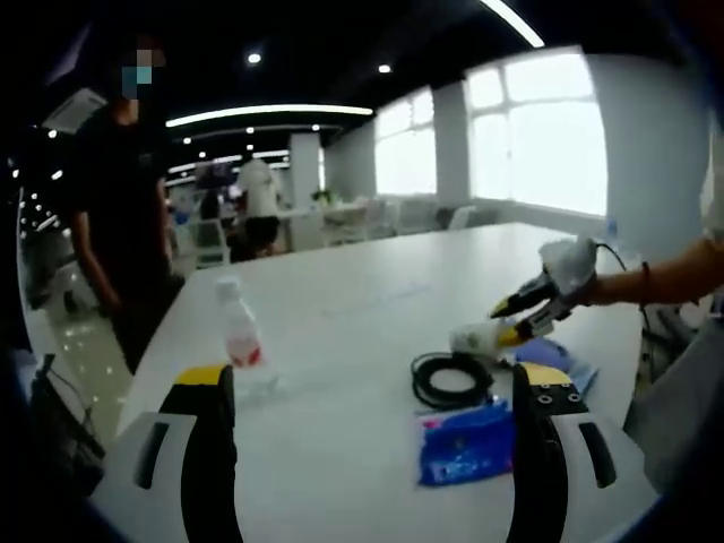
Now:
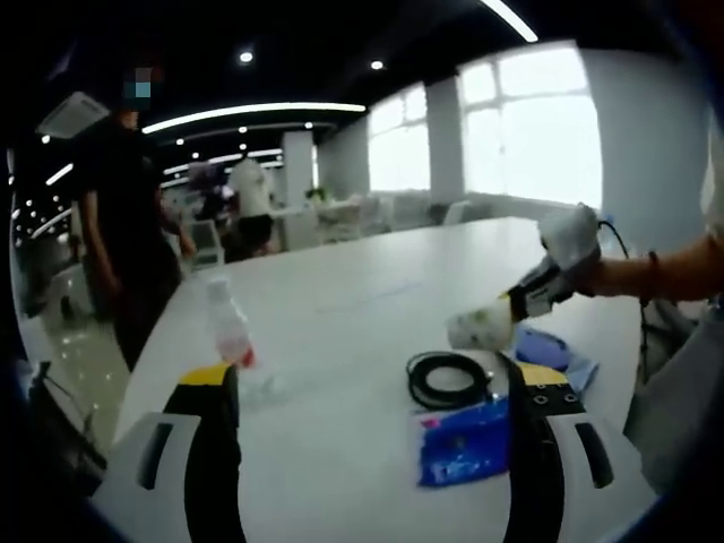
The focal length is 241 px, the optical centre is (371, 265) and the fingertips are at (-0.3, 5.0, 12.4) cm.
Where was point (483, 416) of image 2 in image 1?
[483, 418]
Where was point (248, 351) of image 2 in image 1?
[255, 349]
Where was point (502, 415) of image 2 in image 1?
[502, 417]
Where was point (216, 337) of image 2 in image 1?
[224, 335]
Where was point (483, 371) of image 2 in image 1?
[486, 373]
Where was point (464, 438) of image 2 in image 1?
[463, 439]
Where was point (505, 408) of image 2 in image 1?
[505, 410]
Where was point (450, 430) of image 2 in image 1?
[450, 431]
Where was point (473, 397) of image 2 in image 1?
[474, 399]
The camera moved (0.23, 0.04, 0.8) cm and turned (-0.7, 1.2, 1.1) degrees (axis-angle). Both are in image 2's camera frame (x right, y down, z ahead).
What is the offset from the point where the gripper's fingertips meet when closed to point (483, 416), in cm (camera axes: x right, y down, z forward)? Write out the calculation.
In image 1: (483, 418)
Lens distortion: too large to triangulate
Depth ≈ 20.0 cm
Right of the camera ≈ 12.0 cm
Down from the camera ≈ 16.2 cm
Offset = (right, down, depth) - fingertips = (12.0, 16.2, 20.0) - (-0.3, 5.0, 12.4) = (12.3, 11.2, 7.6) cm
Would the fingertips close on that exact spot? no
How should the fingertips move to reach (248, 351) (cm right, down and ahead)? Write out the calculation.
In image 1: (255, 349)
Lens distortion: too large to triangulate
Depth ≈ 25.0 cm
Right of the camera ≈ -14.9 cm
Down from the camera ≈ 10.3 cm
Offset = (right, down, depth) - fingertips = (-14.9, 10.3, 25.0) - (-0.3, 5.0, 12.4) = (-14.6, 5.3, 12.6) cm
Would the fingertips close on that exact spot? no
